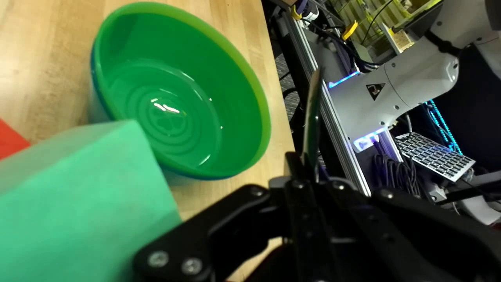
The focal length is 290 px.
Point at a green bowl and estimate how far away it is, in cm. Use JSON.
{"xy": [174, 79], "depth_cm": 22.7}
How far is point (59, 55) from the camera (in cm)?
19.5
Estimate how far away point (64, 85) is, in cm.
18.7
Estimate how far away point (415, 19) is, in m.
2.99
